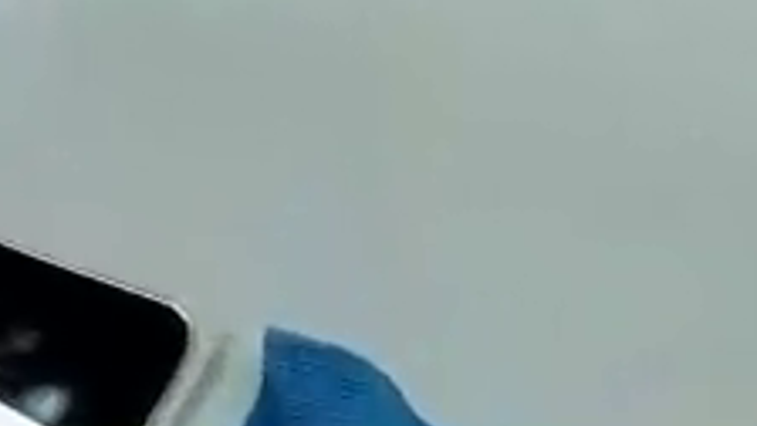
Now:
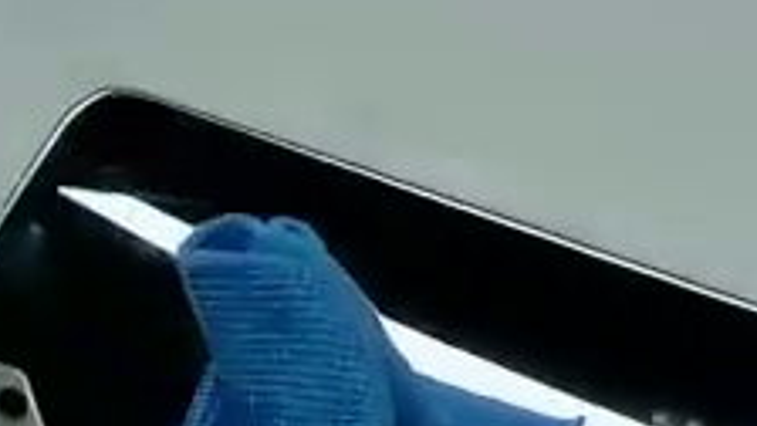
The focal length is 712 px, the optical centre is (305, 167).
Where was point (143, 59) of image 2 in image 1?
out of view
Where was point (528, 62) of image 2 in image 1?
[43, 153]
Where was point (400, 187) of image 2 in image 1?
out of view
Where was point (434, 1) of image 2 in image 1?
[7, 122]
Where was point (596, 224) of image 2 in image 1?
[41, 237]
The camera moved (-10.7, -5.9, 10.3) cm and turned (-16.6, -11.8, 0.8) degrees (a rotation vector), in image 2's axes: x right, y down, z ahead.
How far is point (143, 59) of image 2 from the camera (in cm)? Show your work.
Same point in image 1: out of view, so can't triangulate
Estimated depth: about 21.6 cm
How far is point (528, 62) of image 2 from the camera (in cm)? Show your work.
Same point in image 1: (43, 153)
Lens distortion: too large to triangulate
Estimated depth: about 17.5 cm
